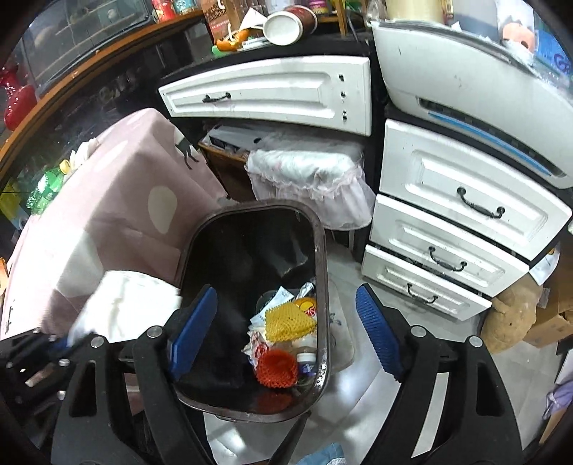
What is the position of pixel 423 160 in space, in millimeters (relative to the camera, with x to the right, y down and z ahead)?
(244, -127, 327)

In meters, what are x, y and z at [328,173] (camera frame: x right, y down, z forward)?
(0.087, -0.126, 0.461)

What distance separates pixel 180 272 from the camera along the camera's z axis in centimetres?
29.4

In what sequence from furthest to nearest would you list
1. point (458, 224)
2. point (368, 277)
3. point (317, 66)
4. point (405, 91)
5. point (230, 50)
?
point (368, 277), point (230, 50), point (458, 224), point (317, 66), point (405, 91)

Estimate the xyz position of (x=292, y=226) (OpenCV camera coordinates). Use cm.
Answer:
(0.7, -0.7, 35.8)

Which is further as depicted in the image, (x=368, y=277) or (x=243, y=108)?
(x=368, y=277)

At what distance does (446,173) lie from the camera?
30.9cm

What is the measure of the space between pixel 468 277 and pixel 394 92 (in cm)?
47.3

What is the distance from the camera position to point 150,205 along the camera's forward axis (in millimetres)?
245

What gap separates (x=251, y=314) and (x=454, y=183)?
54.0 centimetres

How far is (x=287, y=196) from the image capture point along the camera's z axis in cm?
59.3

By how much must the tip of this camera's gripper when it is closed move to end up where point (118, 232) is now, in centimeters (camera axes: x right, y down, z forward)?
(-18.1, -3.5, 5.4)

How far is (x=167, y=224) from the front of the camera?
28.7cm

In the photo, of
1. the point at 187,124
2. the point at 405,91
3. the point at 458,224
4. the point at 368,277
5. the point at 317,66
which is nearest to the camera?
the point at 405,91

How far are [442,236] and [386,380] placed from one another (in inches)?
19.64

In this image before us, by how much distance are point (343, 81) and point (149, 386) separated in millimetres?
412

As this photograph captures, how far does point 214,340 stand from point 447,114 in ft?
1.770

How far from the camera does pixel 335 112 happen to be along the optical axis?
14.10 inches

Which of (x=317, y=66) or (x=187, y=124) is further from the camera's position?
(x=187, y=124)

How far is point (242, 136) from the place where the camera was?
29.08 inches

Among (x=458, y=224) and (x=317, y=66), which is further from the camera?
(x=458, y=224)

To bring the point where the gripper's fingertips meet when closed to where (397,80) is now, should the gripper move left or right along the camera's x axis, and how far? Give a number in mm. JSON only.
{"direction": "right", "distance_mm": 158}

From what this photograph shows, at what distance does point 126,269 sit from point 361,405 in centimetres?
73.4

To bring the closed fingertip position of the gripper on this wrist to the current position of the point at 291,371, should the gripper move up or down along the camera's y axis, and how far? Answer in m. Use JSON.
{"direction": "down", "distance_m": 0.231}

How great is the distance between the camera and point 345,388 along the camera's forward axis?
561mm

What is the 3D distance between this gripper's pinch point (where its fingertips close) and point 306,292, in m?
0.390

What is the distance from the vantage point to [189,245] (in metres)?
0.322
